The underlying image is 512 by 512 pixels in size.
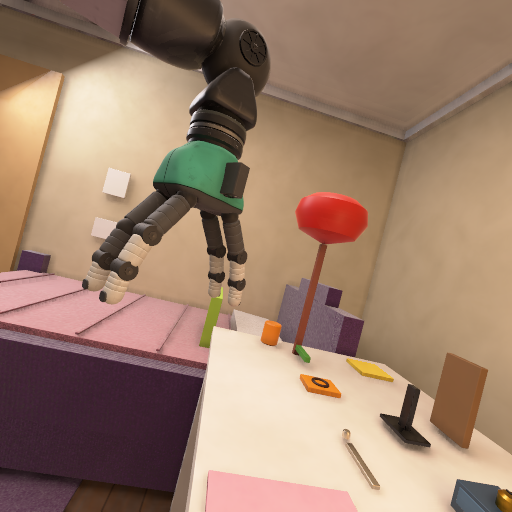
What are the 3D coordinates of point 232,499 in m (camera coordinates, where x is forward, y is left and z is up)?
(0.351, 0.031, -0.320)

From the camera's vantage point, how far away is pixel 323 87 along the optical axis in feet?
6.968

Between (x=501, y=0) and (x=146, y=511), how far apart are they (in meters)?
2.734

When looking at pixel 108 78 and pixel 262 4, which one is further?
pixel 108 78

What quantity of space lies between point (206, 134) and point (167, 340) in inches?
51.50

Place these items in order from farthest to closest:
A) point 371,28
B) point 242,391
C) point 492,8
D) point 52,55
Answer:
1. point 52,55
2. point 371,28
3. point 492,8
4. point 242,391

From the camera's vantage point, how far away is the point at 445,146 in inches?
76.53

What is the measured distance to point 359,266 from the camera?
2.418 m

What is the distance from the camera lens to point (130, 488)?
1158 millimetres

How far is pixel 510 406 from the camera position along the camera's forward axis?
3.790 feet

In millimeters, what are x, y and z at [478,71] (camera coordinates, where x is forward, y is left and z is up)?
(1636, -1362, 1129)

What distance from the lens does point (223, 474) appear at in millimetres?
386

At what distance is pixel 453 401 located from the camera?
2.219 ft

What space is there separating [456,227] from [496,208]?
0.242m

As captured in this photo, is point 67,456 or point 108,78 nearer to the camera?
point 67,456

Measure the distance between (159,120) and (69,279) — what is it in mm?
1451

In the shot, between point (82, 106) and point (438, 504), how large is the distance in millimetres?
2854

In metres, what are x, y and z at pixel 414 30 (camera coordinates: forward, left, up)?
(1.487, -0.882, 1.255)

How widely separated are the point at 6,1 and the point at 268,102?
6.850 ft

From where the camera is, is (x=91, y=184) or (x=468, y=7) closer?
(x=468, y=7)

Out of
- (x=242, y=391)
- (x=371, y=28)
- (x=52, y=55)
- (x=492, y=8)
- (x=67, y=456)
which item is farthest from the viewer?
(x=52, y=55)

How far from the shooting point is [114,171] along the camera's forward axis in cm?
210.1

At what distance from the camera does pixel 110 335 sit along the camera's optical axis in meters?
1.254
